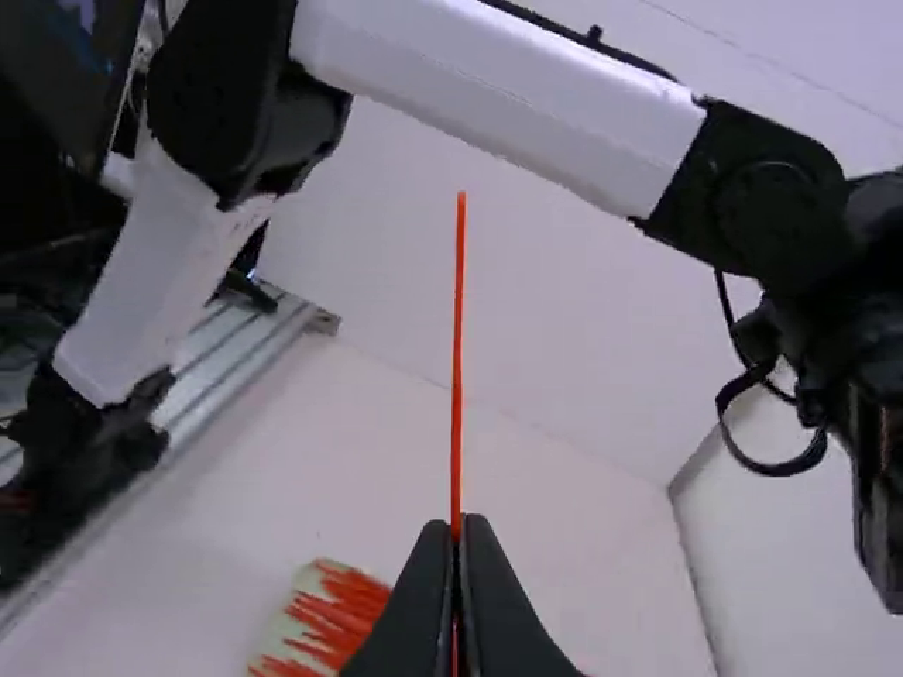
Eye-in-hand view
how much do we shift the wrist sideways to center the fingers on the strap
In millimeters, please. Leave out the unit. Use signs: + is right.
146

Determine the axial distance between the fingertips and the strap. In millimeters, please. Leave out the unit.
165

